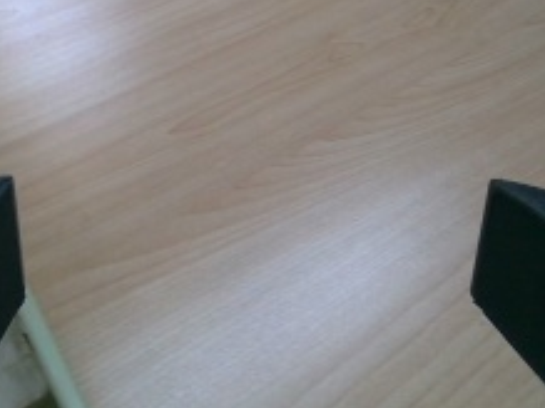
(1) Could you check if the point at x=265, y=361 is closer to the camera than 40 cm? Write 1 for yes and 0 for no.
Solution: 1
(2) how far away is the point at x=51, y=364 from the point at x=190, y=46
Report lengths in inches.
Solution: It comes to 10.5 in.
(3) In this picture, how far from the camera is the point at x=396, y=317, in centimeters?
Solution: Roughly 26.7 cm.
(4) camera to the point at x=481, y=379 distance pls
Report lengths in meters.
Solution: 0.254 m or so.
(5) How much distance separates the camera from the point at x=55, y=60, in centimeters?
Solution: 34.8 cm.
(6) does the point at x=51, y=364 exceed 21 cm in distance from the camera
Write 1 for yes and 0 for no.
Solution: 0
